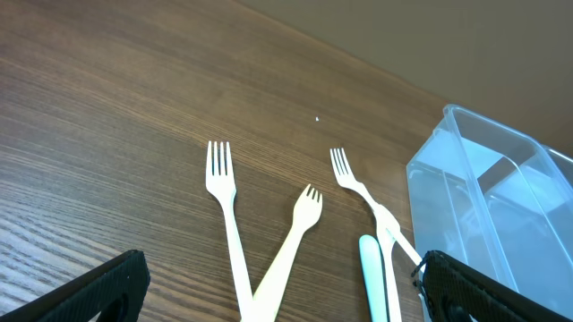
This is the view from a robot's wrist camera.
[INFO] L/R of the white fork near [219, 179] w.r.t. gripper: Left.
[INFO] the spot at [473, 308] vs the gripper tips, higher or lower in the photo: Lower.
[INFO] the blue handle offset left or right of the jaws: Right by 0.08 metres.
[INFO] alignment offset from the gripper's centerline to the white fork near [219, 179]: Left by 0.06 metres, down by 0.06 metres.
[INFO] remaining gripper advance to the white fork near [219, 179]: 0.16 metres.
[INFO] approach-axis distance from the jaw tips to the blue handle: 0.13 metres.
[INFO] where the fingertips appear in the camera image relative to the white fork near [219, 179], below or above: Below.
